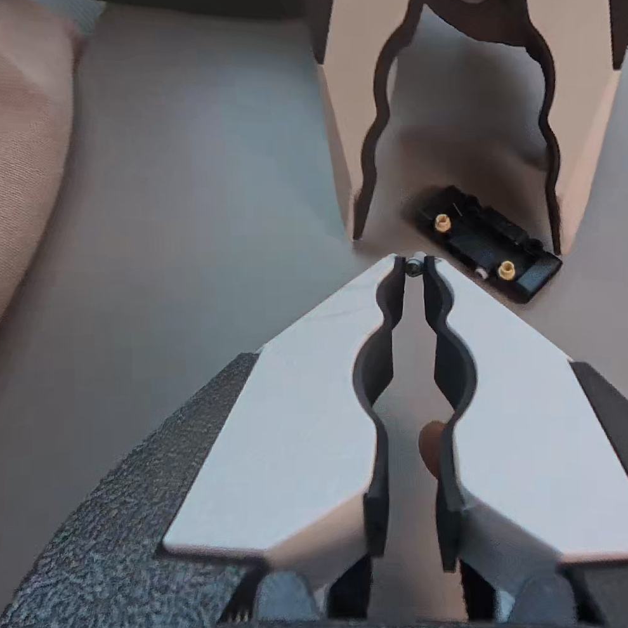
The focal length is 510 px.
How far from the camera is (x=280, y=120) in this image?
0.822 feet

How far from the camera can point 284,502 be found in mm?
72

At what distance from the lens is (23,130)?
9.61 inches

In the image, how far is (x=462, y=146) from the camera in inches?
8.63

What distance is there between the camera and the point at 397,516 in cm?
15.8

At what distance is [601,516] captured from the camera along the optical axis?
6.1 centimetres

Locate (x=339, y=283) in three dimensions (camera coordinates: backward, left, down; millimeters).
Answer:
(-202, -13, -12)

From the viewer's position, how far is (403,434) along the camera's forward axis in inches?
6.65

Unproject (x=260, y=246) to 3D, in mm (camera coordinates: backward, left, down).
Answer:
(-219, 17, -28)

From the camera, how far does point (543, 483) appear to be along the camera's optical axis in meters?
0.067

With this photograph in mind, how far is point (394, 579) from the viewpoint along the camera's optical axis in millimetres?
151
